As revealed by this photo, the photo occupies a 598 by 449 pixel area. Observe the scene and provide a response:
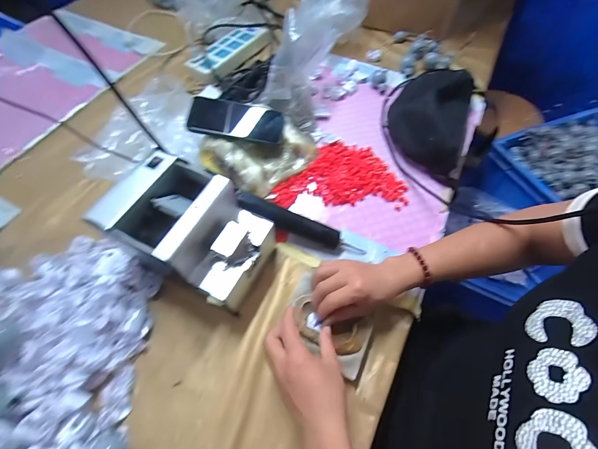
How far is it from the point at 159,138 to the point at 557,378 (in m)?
0.571

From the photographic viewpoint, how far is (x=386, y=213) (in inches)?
20.18

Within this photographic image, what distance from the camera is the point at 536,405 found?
186mm

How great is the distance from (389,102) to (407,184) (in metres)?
0.219

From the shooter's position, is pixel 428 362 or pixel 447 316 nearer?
pixel 428 362

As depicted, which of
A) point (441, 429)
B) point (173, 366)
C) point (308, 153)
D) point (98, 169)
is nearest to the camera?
point (441, 429)

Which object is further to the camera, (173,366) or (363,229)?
(363,229)

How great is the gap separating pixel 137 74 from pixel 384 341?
87.9 centimetres

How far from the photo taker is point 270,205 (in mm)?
465

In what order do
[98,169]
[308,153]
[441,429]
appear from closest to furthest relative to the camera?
[441,429]
[98,169]
[308,153]

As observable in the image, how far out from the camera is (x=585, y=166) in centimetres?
78.4

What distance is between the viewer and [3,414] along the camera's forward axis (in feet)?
1.019

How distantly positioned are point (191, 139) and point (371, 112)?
39.4cm

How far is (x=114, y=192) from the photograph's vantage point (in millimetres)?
368

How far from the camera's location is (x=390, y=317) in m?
0.422

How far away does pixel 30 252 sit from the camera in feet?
1.638

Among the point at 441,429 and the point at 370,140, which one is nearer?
the point at 441,429

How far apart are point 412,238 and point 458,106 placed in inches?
12.26

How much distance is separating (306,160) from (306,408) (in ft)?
1.337

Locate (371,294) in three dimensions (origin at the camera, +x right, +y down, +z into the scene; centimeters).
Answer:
(8.7, 8.5, 35.2)

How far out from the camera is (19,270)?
18.67 inches

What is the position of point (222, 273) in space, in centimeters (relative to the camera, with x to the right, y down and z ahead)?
(-9.8, 6.3, 37.3)

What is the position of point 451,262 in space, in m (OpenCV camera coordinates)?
(0.194, 0.048, 0.371)
